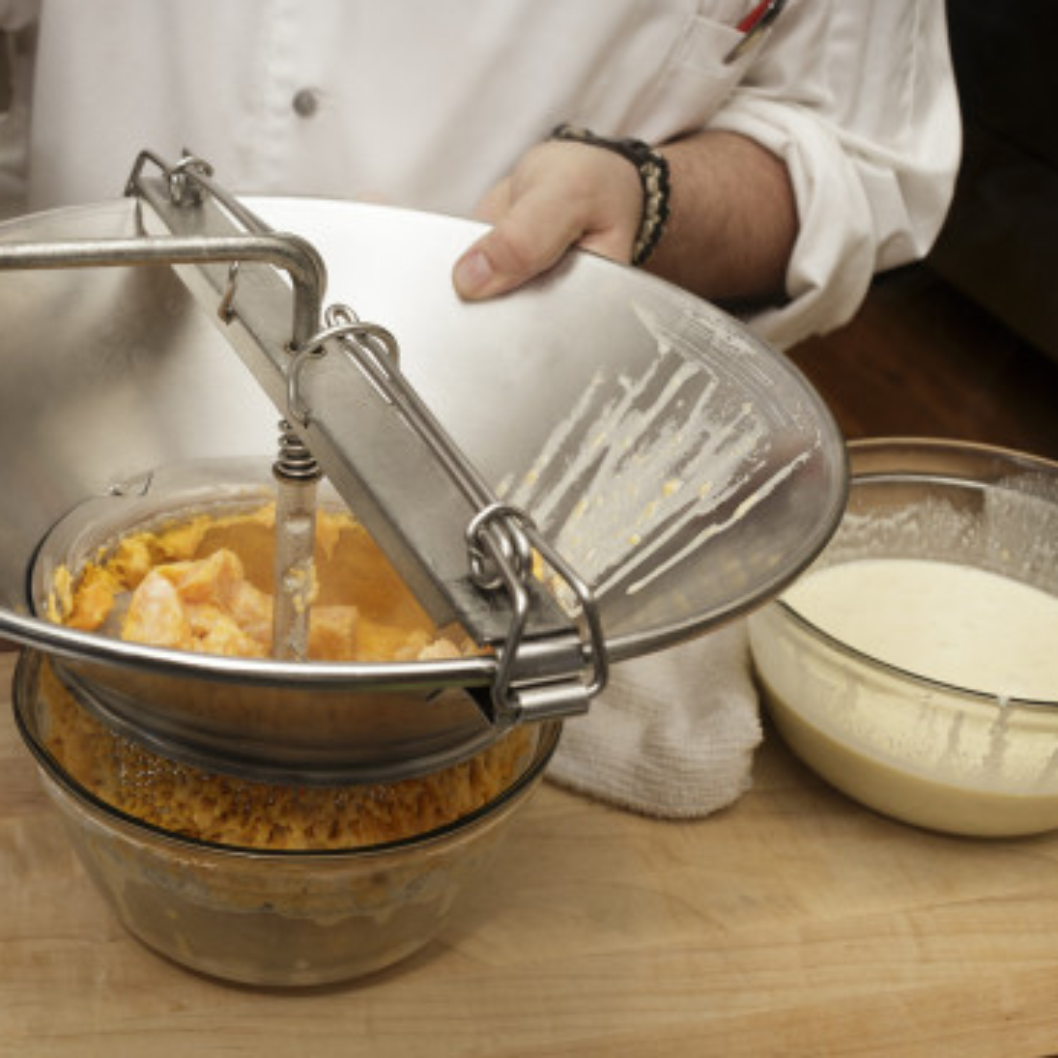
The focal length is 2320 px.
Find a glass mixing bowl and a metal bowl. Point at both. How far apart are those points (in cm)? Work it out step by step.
Glass mixing bowl: at (276, 885), depth ~ 78.5 cm
Metal bowl: at (166, 389), depth ~ 88.9 cm
Offset across the image ~ 17.6 cm
Depth offset = 88.9 - 78.5 = 10.4 cm
Distance = sqrt(offset across the image**2 + depth offset**2) = sqrt(17.6**2 + 10.4**2) = 20.4 cm
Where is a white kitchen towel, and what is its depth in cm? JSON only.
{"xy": [668, 731], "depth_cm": 88.4}
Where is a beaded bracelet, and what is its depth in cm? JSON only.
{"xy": [647, 181], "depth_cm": 96.2}
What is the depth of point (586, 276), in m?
0.868
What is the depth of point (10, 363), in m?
0.856
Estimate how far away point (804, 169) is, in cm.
106.9
